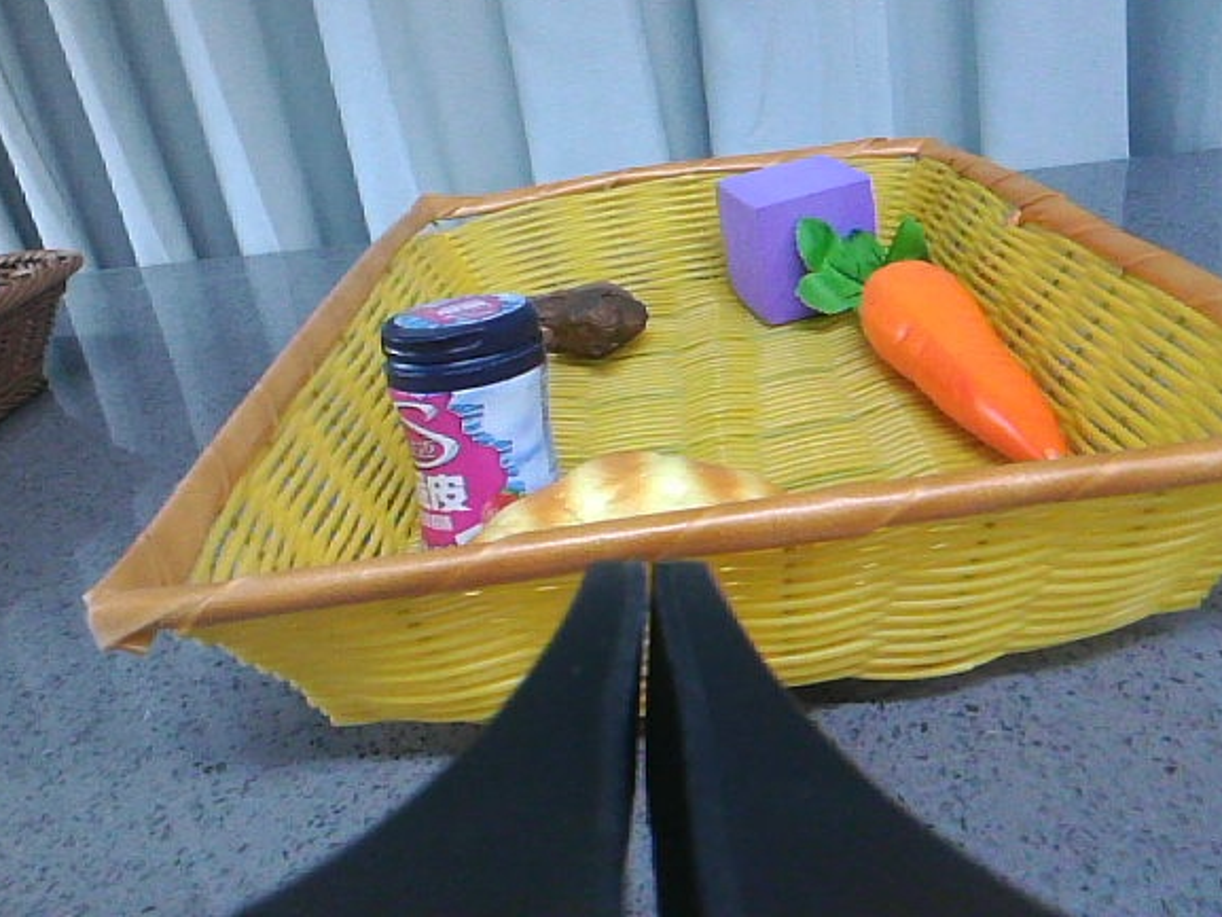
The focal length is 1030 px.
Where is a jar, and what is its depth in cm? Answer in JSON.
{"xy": [466, 367], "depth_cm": 28.1}
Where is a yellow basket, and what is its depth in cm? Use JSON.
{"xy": [913, 555], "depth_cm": 21.8}
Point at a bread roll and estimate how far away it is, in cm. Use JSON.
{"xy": [621, 483], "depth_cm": 27.6}
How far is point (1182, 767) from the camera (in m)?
0.226
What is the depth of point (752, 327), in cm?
46.6
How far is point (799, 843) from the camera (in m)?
0.064
